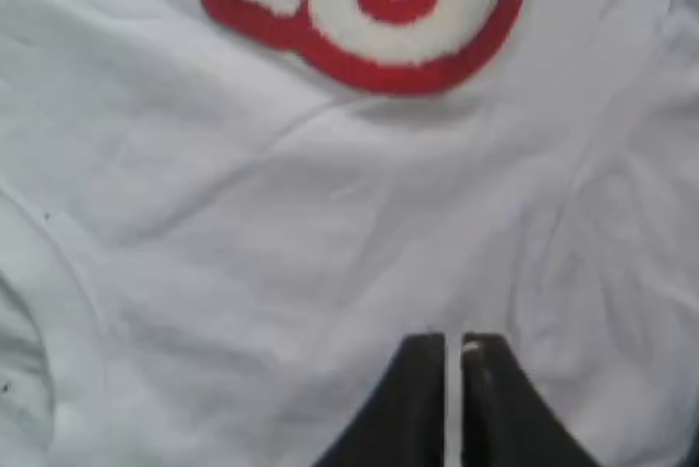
Q: Sweeping sideways from the photo's centre, which direction gets you to the white T-shirt at (x=552, y=148) before you hit the edge, right or left?
A: Right.
Q: Which vertical rule-of-thirds line is the white T-shirt at (x=552, y=148) farther from: left or right?
A: Left.
